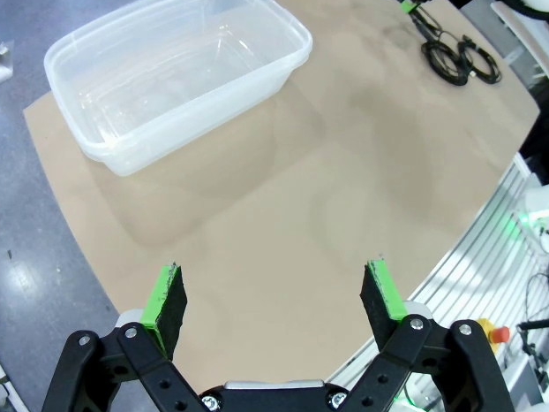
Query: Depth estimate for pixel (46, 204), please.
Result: 1143 millimetres
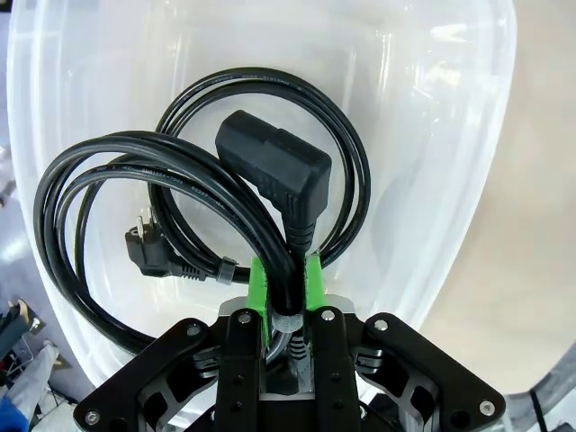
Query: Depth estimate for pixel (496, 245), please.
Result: 246 millimetres
